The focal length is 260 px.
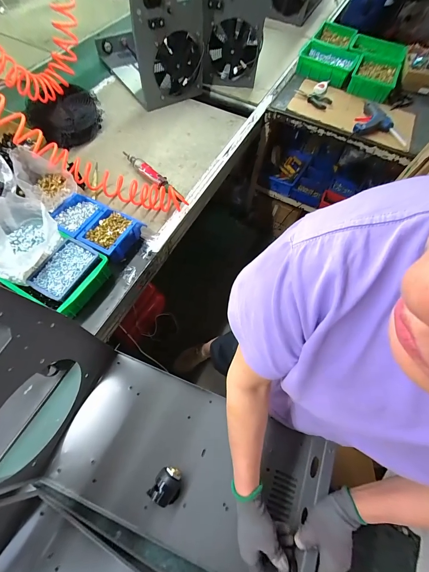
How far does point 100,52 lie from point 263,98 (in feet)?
2.476

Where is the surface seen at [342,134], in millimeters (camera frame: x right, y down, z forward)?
(482, -568, 995)

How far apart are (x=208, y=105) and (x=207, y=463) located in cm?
118.8

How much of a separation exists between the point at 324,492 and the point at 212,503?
0.668 feet

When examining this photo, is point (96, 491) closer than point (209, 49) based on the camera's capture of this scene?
Yes

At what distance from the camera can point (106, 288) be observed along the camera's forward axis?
2.359 feet

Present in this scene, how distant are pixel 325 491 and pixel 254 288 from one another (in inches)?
16.44

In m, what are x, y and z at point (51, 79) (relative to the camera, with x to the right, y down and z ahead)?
(-0.516, -0.655, 0.840)

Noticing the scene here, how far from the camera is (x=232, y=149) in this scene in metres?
0.970

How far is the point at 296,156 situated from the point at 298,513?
1475 mm

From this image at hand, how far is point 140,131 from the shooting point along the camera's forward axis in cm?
95.9

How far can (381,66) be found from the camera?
1094 millimetres

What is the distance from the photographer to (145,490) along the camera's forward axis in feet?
1.633

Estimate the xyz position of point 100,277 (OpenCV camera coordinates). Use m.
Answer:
(-0.300, -0.023, 0.696)

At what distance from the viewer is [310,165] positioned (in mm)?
1380

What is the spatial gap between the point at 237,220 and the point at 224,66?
2.741ft

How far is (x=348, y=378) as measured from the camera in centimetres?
24.6

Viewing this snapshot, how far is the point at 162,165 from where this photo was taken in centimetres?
92.5

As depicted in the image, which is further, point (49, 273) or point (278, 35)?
point (278, 35)

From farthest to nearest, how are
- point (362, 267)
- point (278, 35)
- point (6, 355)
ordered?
point (278, 35), point (6, 355), point (362, 267)

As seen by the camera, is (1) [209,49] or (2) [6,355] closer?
(2) [6,355]

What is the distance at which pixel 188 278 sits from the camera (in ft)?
6.172

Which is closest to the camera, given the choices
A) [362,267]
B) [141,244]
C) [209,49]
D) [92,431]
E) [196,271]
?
[362,267]
